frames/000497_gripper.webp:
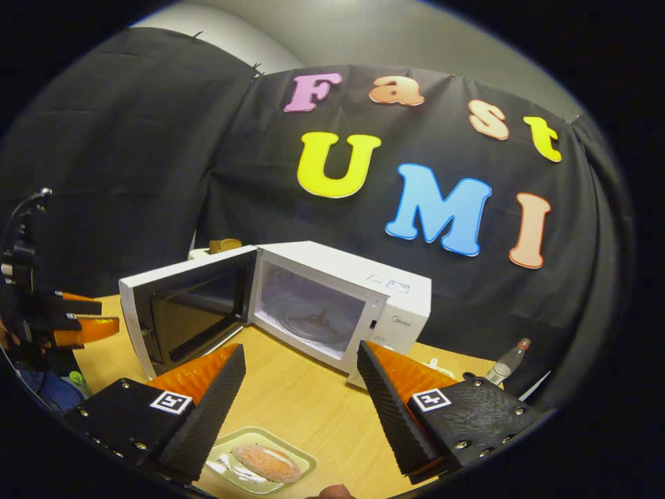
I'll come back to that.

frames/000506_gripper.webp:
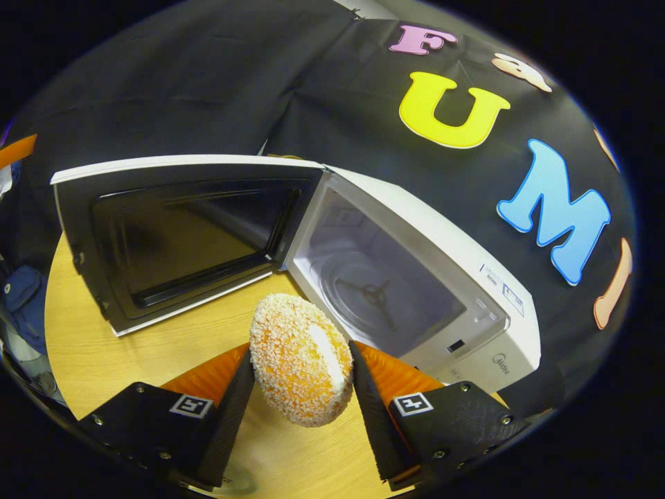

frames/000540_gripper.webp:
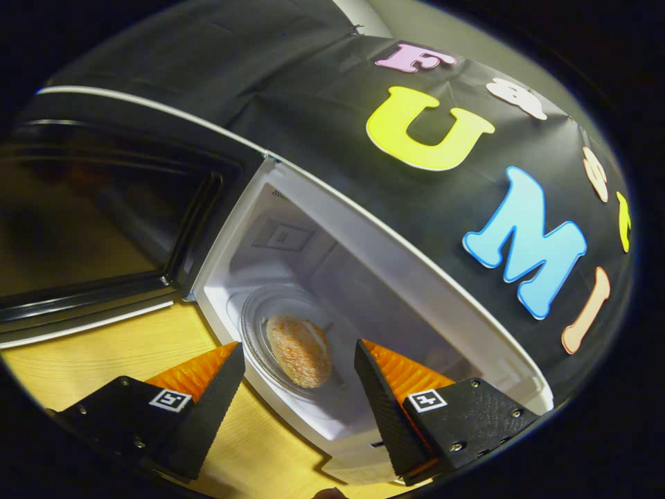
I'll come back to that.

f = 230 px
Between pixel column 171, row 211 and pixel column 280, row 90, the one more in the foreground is pixel column 171, row 211.
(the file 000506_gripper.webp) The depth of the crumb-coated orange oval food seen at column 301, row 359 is 4 in.
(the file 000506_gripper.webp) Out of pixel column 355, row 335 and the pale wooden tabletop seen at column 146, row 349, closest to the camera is the pale wooden tabletop seen at column 146, row 349.
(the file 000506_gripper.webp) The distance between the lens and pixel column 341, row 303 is 14 in.
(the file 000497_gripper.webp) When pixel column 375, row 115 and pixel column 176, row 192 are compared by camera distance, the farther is pixel column 176, row 192.
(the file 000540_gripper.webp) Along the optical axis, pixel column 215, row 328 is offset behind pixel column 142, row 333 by 3 in.
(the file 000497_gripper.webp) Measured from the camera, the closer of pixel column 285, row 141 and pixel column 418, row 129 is pixel column 418, row 129.
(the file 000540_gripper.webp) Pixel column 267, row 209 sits 10 in from the camera.
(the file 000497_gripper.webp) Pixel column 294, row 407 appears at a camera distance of 12 in.
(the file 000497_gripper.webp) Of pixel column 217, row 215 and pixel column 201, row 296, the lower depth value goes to pixel column 201, row 296.
